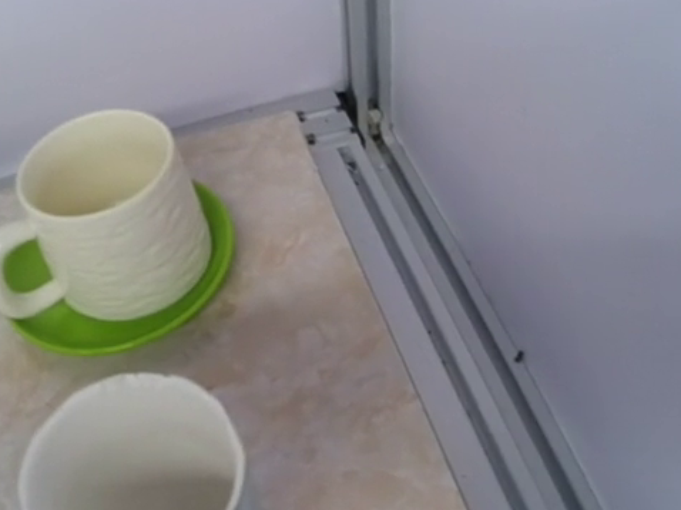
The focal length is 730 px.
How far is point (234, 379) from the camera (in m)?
0.40
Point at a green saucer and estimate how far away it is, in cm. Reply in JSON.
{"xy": [60, 331], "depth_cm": 42.0}
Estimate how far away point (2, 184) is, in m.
0.52
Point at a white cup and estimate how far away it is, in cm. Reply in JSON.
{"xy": [117, 224], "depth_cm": 36.7}
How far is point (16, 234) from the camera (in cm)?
37.7
